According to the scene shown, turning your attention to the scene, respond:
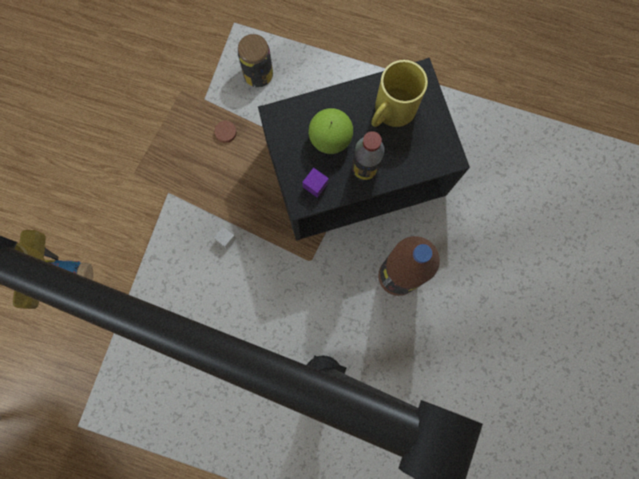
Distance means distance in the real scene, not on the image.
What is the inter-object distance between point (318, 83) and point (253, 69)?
170 mm

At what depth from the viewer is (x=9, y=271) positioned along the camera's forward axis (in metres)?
0.752

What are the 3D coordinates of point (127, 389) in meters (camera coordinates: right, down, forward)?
(-0.406, 0.318, 1.256)

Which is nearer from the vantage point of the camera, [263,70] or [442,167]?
[442,167]

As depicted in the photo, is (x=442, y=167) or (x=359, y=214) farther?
(x=359, y=214)

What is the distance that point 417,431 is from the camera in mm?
566

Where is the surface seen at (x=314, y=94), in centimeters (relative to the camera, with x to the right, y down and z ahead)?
(-1.0, -28.2, 115.5)

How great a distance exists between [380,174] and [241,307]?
1.397 feet

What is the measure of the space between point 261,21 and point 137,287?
1.403 metres

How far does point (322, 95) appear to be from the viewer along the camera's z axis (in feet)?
3.787

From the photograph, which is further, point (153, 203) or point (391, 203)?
point (153, 203)

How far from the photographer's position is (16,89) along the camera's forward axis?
2.256 metres

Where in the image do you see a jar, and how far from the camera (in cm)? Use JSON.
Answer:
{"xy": [255, 60], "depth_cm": 125.9}

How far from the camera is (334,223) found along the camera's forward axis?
1.312 m

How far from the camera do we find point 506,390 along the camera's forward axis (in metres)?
1.259

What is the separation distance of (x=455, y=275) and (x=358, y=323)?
0.240 metres

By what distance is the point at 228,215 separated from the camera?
1.325 m

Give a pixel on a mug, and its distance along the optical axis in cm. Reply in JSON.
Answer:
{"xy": [402, 88], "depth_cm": 114.9}

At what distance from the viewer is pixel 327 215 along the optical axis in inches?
51.78
